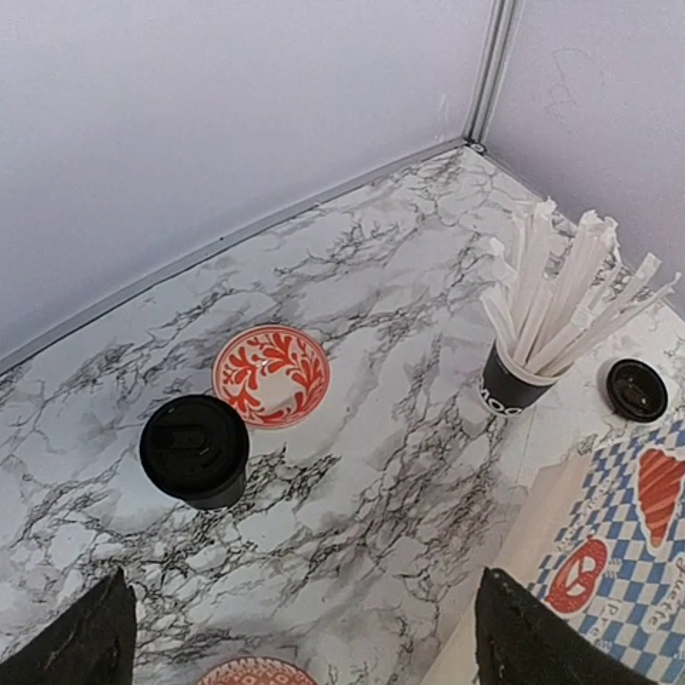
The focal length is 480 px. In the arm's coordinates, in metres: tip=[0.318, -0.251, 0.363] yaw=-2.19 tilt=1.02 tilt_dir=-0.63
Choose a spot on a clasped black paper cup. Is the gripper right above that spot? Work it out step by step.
Clasped black paper cup: pixel (508, 388)
Spot straight below the gripper: (299, 628)
Gap right in the picture ≈ 0.210 m
Gap up in the picture ≈ 0.210 m
Picture right, in the arm's axes = (cos(yaw), sin(yaw)) = (cos(-2.19), sin(-2.19)) = (-0.580, -0.814)
Picture up, in the arm's axes = (-sin(yaw), cos(yaw)) = (0.814, -0.580)
Move = gap right × picture right + gap up × picture up = 0.210 × (-0.580, -0.814) + 0.210 × (0.814, -0.580) = (0.049, -0.293) m
New position = tip + move = (0.318, -0.251) + (0.049, -0.293) = (0.367, -0.544) m
Distance to move = √(0.049² + (-0.293)²) = 0.297 m
Lined up (within 0.02 m)? 0.297 ≥ 0.02, so no
